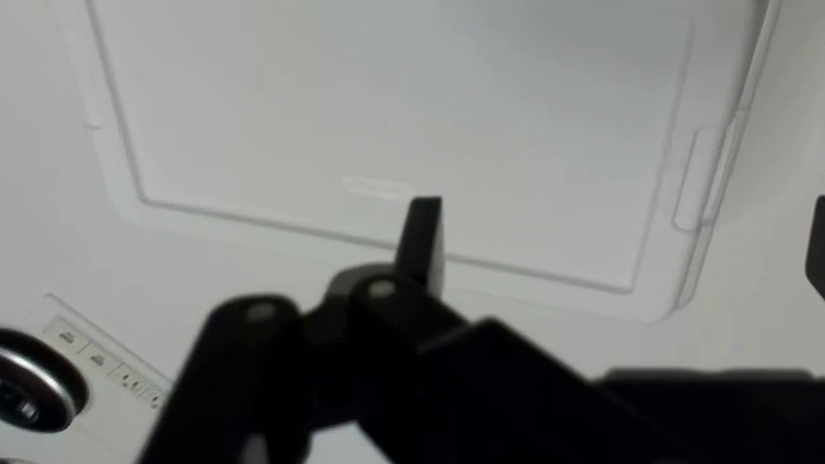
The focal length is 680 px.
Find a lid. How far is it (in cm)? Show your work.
Pixel: (349, 57)
Endpoints: (71, 46), (736, 145)
Size in pixels = √((736 - 71)² + (145 - 46)²) = 672 px
Real size ≈ 32.6 cm
Depth = focal length × real size / size in pixels = 680 × 32.6 / 672 = 33.0 cm
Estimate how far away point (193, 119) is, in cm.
35.2
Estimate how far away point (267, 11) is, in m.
0.312
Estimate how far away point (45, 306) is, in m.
0.662
